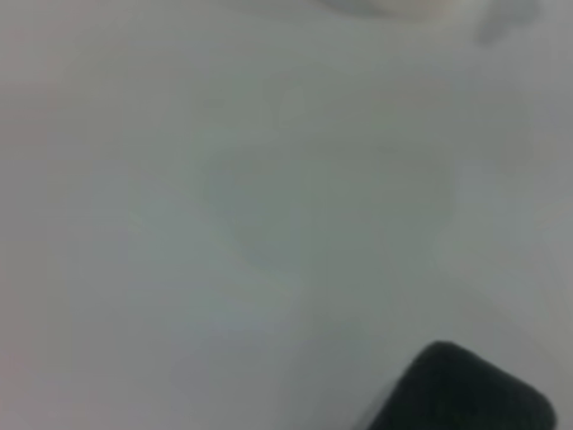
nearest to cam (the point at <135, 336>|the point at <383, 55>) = the point at <135, 336>
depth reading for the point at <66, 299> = 28.7 cm
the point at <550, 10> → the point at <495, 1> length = 2.6 cm
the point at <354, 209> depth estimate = 30.7 cm
